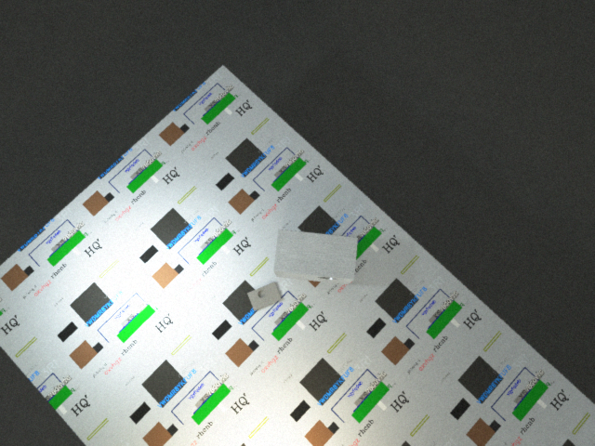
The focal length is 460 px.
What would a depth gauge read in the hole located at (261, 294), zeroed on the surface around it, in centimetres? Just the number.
0.7

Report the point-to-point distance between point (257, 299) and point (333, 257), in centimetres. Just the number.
20.1

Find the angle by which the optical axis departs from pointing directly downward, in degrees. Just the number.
12

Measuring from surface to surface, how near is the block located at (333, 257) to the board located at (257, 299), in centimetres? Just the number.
1.1

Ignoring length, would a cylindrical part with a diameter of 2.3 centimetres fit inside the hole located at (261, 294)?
No.

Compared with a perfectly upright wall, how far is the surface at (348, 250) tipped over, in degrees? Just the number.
90

